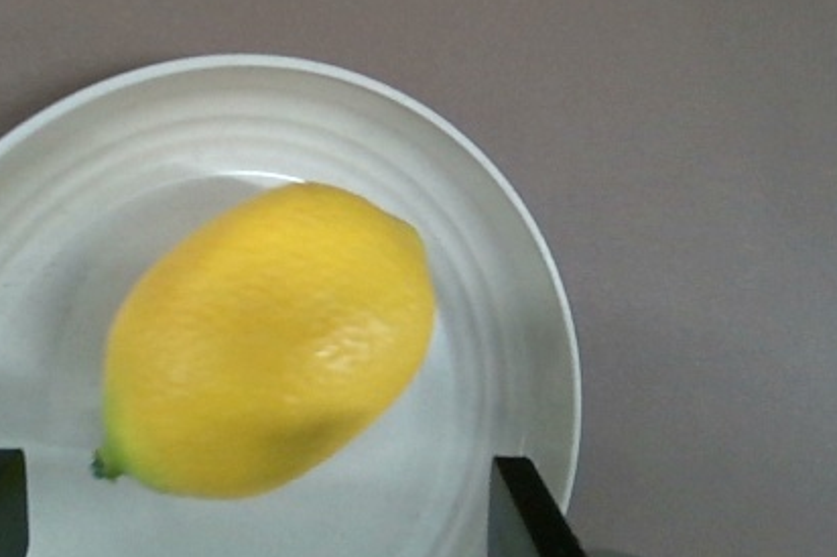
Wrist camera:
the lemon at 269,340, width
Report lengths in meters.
Maybe 0.067 m.
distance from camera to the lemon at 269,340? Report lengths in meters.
Estimated at 0.157 m.
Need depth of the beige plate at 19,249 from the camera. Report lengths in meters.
It's about 0.189 m away.
